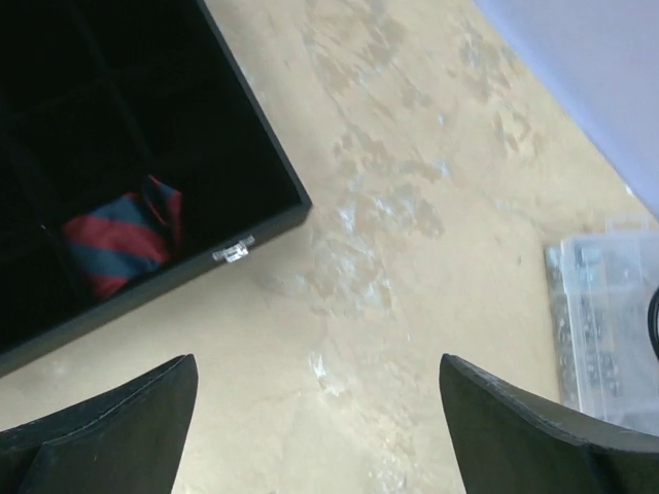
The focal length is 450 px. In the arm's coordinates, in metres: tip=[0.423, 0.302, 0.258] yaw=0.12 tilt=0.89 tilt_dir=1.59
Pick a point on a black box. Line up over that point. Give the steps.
Black box: at (54, 100)
Where the gripper would land: (283, 335)
Gap right in the picture ≈ -0.180 m
Gap up in the picture ≈ 0.182 m
Picture right, in the arm's axes = (cos(yaw), sin(yaw)) = (cos(0.12), sin(0.12)) = (0.993, 0.120)
Picture up, in the arm's axes = (-sin(yaw), cos(yaw)) = (-0.120, 0.993)
Move = gap right · picture right + gap up · picture up = -0.180 · (0.993, 0.120) + 0.182 · (-0.120, 0.993) = (-0.201, 0.159) m
Target = tip + move = (0.423, 0.302) + (-0.201, 0.159) = (0.222, 0.461) m
Distance to move = √((-0.201)² + 0.159²) = 0.256 m
Lined up to begin with (within 0.02 m)? 0.256 ≥ 0.02, so no
